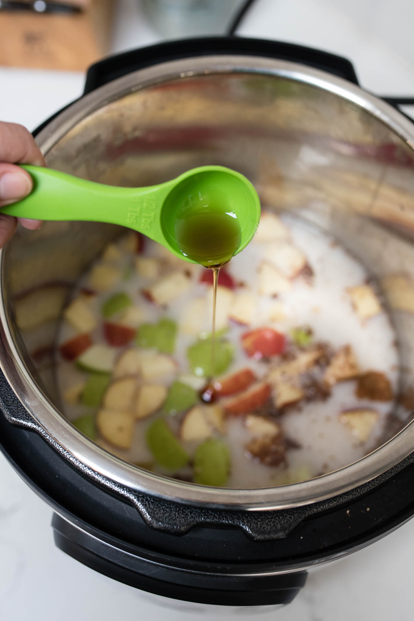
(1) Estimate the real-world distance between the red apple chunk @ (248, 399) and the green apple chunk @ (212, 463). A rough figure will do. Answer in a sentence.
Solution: Taking depth into account, the red apple chunk @ (248, 399) and the green apple chunk @ (212, 463) are 0.04 meters apart.
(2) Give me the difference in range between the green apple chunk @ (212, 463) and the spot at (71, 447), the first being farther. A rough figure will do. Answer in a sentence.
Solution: The green apple chunk @ (212, 463) is more remote from the camera than the spot at (71, 447) by 0.10 meters.
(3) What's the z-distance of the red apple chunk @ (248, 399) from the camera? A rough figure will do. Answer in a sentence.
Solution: Along the camera's viewing axis, the red apple chunk @ (248, 399) is 0.40 meters out.
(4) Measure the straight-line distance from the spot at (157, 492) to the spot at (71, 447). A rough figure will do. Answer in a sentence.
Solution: Between the spot at (157, 492) and the spot at (71, 447), the distance is 0.04 meters.
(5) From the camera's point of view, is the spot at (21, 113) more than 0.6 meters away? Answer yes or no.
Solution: no
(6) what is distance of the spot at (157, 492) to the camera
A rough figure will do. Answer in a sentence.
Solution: Judging by eye, the spot at (157, 492) is 0.28 meters from the camera.
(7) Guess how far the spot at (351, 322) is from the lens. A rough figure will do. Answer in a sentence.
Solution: The spot at (351, 322) is at a depth of 0.43 meters.
